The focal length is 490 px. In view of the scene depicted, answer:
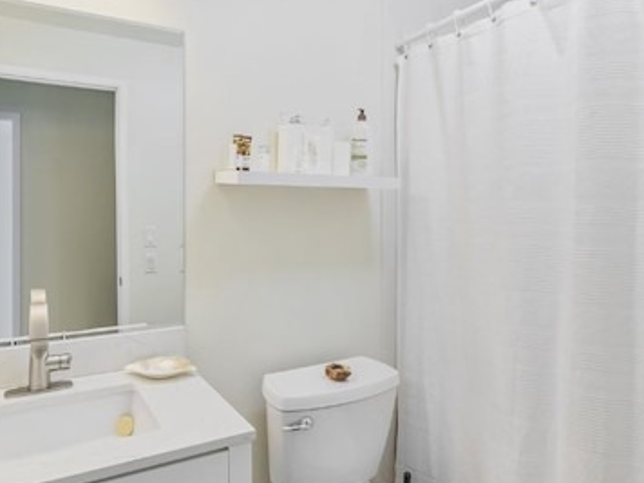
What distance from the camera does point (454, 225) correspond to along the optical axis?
1.60 meters

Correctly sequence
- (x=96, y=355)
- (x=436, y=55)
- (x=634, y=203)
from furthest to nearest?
(x=436, y=55), (x=96, y=355), (x=634, y=203)

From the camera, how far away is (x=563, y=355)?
1.29 m

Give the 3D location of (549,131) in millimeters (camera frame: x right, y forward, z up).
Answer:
(612, 1311, 301)

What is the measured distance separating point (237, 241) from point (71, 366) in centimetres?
57

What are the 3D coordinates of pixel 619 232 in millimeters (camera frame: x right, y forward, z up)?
(714, 1182, 25)

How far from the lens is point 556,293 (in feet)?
4.29

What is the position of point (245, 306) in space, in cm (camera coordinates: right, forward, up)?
(-25, 159, -20)

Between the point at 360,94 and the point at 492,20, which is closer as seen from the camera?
the point at 492,20

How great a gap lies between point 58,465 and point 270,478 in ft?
2.73

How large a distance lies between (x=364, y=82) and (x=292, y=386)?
1.09 meters

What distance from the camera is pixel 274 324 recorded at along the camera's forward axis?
5.40 ft

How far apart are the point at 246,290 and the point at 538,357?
88 cm

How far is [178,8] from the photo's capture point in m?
1.43

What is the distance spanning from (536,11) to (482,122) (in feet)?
1.08

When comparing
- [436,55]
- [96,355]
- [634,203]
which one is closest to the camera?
[634,203]

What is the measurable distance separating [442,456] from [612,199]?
1.00 metres

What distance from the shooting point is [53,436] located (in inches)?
47.3

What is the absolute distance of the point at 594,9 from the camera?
3.87 feet

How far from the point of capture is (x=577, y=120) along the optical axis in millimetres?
1218

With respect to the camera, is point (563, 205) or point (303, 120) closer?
point (563, 205)

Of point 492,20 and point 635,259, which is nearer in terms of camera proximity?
point 635,259

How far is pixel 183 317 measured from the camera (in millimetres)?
1493
